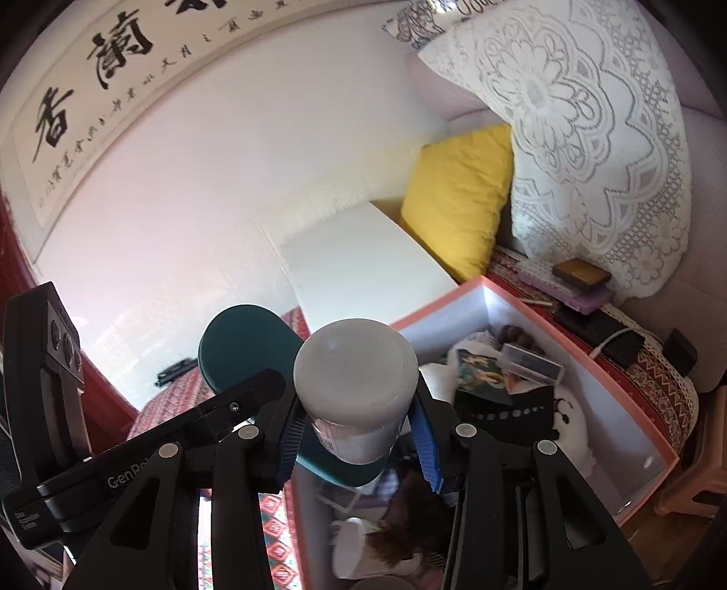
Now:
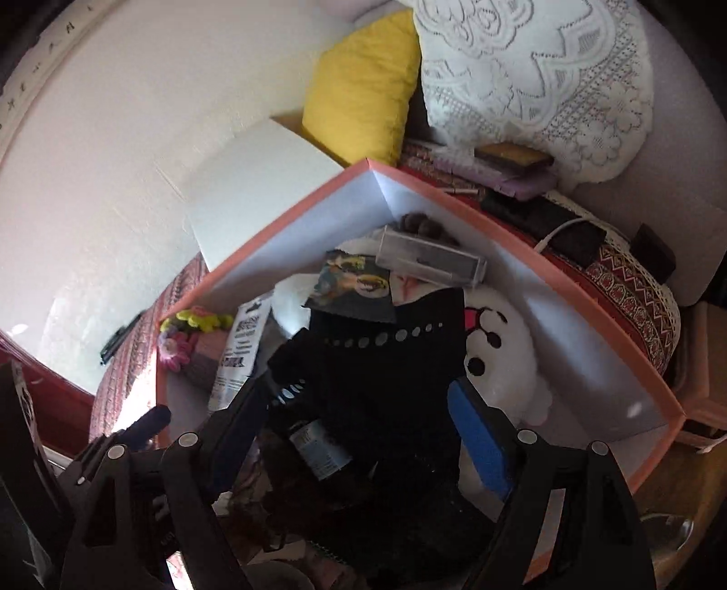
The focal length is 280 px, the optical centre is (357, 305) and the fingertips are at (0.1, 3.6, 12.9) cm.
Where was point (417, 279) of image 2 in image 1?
[519, 376]
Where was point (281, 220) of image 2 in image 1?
[411, 317]
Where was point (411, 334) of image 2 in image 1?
[523, 413]
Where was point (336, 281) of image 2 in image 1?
[474, 375]
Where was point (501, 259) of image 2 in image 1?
[570, 364]
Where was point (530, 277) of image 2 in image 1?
[590, 378]
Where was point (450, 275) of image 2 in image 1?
[544, 376]
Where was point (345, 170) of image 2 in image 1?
[461, 284]
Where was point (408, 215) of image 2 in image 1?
[509, 326]
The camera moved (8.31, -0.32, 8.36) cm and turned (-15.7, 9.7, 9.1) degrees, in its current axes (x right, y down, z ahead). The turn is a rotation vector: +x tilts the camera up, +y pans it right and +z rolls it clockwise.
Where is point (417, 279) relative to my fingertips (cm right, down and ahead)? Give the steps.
Match in image 1: (519, 376)
Lens distortion: too large to triangulate
Estimated depth ≈ 18.9 cm
Right of the camera = (x - centre x) · depth / focal length = (417 - 357) · 18.9 / 280 = 4.0 cm
Down from the camera = (y - centre y) · depth / focal length = (279 - 305) · 18.9 / 280 = -1.8 cm
Offset = (right, down, depth) - fingertips = (4.0, -1.8, 18.9) - (0.1, 3.6, 12.9) = (3.9, -5.4, 6.0) cm
Between the fingers? no
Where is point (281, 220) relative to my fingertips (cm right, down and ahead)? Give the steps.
Match in image 1: (411, 317)
Lens distortion: too large to triangulate
Estimated depth ≈ 27.8 cm
Right of the camera ≈ -8.1 cm
Down from the camera ≈ -9.0 cm
Offset = (right, down, depth) - fingertips = (-8.1, -9.0, 27.8) - (0.1, 3.6, 12.9) = (-8.2, -12.6, 14.9) cm
Between the fingers? no
